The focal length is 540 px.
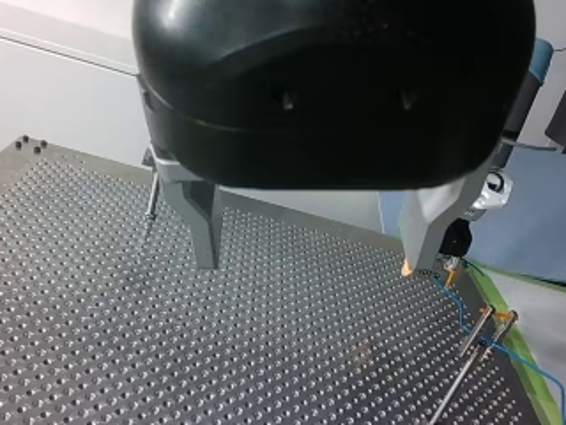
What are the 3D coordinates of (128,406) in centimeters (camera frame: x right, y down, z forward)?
(-14.4, 18.0, 49.3)

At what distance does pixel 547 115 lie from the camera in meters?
1.593

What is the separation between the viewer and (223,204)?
918 mm

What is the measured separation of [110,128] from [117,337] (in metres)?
0.902

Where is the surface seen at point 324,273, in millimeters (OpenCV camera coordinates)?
(63, 93, 815)

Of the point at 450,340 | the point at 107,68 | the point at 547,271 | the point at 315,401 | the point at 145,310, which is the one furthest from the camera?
the point at 107,68

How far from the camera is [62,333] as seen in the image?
549 millimetres

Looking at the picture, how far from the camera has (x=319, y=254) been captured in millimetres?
863

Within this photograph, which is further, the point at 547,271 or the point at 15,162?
the point at 547,271

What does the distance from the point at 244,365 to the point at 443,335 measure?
0.320 metres

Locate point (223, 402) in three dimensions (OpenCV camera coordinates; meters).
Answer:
(-0.059, 0.190, 0.532)

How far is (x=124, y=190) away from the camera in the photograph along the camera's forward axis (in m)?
0.854

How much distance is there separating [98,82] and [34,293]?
0.855 m

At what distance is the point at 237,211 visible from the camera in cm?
91.1

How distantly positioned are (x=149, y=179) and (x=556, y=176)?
3.254 feet

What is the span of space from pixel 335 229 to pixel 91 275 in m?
0.456

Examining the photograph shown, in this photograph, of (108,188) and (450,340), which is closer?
(450,340)

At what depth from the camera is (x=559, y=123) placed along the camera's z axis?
1562 millimetres

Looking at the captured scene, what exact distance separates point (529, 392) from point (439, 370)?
13.0cm

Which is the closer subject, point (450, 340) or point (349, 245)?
point (450, 340)

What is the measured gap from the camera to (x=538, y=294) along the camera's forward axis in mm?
983

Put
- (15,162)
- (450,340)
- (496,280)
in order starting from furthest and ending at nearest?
(496,280) → (15,162) → (450,340)

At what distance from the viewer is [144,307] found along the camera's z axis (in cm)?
62.2
